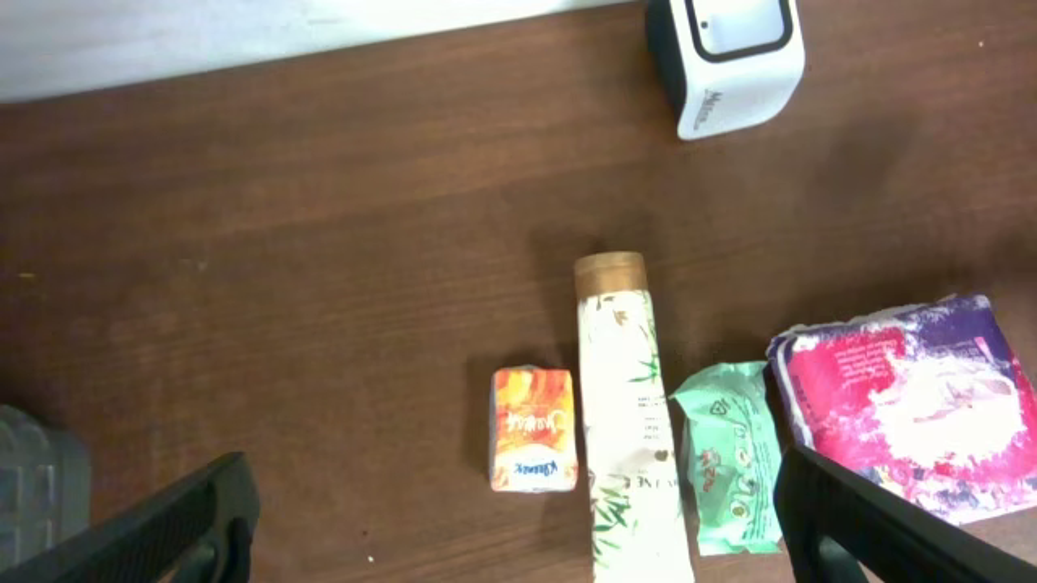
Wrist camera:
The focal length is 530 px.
1. Which side of the small orange packet located at (535, 463), left or right from the camera's view, can a gripper come in from sideways with no risk of bumping the teal packet located at (733, 452)?
left
2. Which side of the small orange packet located at (535, 463), left or right in the camera view, faces away from the teal packet located at (733, 452)?
left
